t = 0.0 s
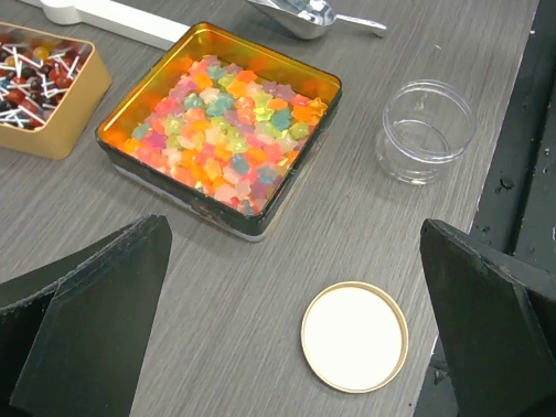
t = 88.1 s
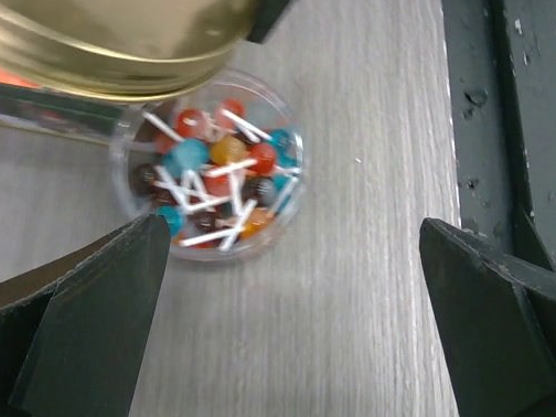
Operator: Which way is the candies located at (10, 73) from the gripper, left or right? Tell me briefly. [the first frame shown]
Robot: That's left.
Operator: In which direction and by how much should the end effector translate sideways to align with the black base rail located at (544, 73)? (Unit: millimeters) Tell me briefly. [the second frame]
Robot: Best guess: 159 mm to the right.
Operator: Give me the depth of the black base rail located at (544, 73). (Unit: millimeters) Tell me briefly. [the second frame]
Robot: Close to 275 mm.
